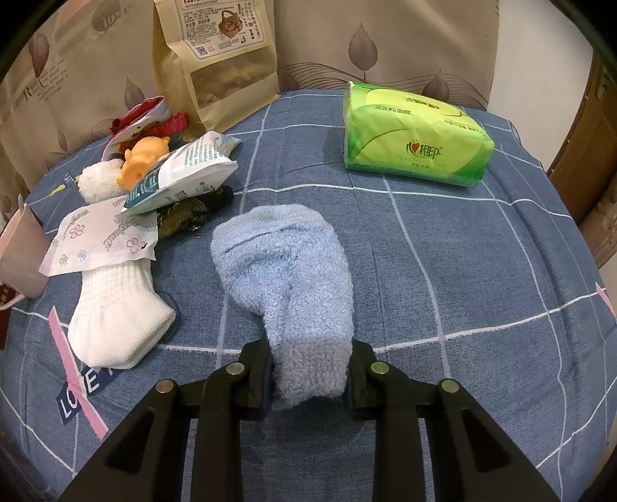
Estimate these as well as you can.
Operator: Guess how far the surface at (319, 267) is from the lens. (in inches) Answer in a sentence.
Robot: Along the camera's viewing axis, the surface at (319, 267) is 4.2 inches out.
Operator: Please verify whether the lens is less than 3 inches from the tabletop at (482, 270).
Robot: no
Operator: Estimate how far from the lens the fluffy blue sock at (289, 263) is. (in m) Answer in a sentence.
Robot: The fluffy blue sock at (289, 263) lies at roughly 0.112 metres from the camera.
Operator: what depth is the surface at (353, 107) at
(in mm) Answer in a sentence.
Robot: In camera coordinates, the surface at (353, 107) has a depth of 154 millimetres.
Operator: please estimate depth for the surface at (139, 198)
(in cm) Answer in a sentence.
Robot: In camera coordinates, the surface at (139, 198) has a depth of 12.9 centimetres.
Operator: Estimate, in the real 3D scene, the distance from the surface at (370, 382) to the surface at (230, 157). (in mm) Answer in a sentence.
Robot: distance from the surface at (370, 382) to the surface at (230, 157) is roughly 234 millimetres
